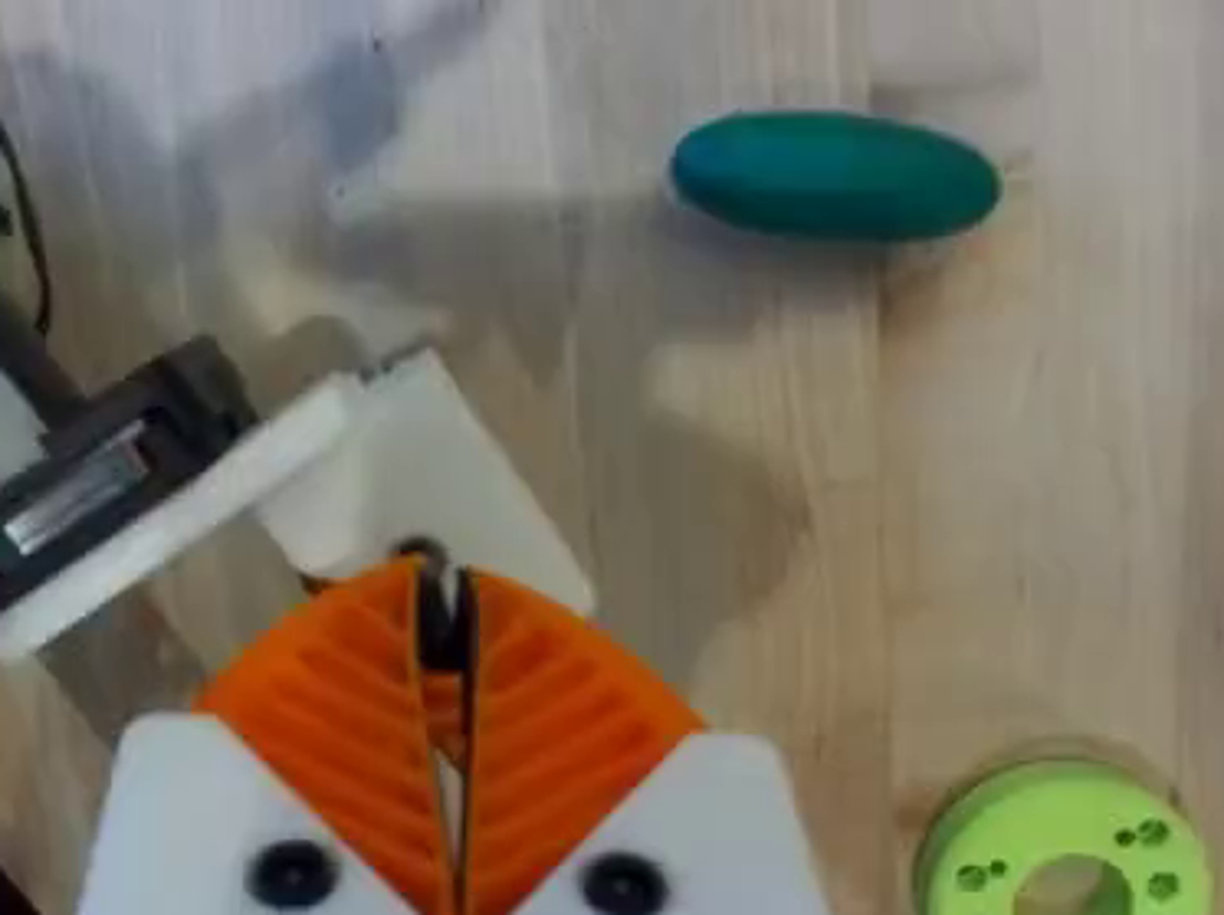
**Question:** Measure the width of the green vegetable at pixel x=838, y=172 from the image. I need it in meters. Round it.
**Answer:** 0.03 meters

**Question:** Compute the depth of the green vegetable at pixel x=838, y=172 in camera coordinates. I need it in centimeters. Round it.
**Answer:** 32 centimeters

